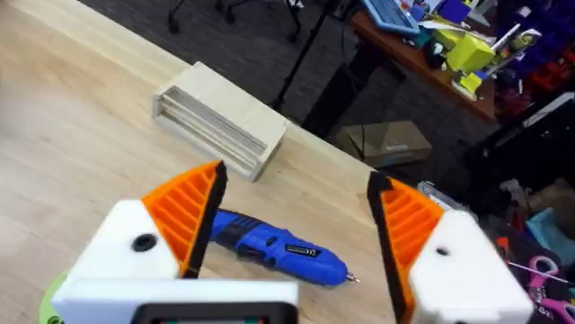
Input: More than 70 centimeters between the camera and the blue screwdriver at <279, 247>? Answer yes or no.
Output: no
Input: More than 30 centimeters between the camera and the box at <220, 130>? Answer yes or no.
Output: yes
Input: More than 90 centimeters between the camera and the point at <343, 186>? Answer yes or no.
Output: no
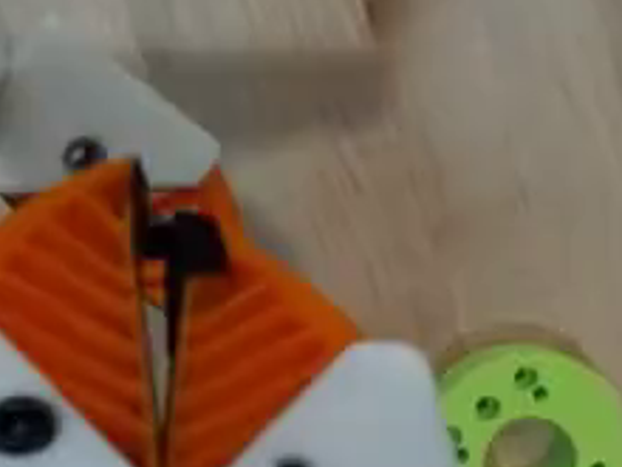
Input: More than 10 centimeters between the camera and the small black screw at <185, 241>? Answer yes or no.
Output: yes
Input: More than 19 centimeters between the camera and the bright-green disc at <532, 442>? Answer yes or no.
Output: yes
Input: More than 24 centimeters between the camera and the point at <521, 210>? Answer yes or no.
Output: yes
